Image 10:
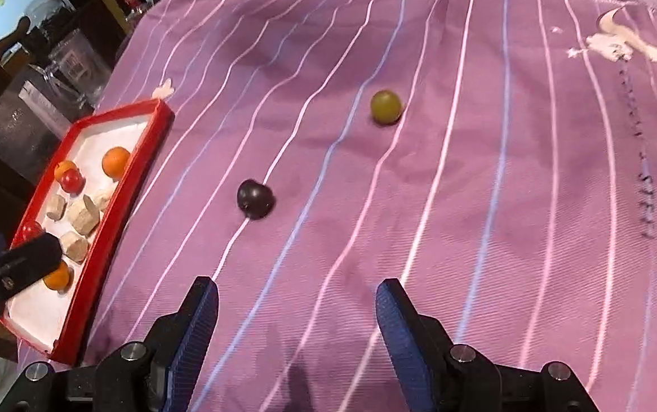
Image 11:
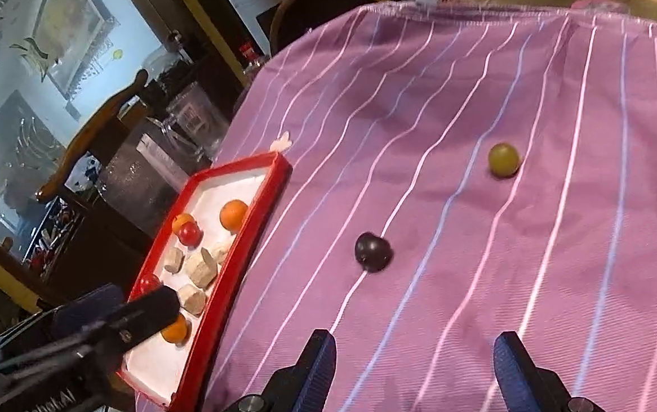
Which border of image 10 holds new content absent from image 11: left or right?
right

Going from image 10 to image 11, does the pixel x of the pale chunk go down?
no

